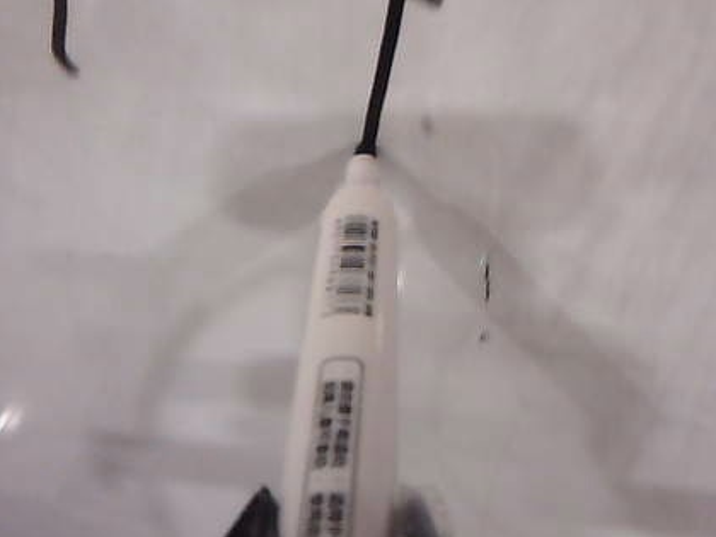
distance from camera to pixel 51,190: 19 cm
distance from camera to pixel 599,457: 20 cm
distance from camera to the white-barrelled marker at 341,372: 11 cm
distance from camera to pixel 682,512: 20 cm
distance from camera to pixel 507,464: 21 cm
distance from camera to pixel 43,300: 21 cm
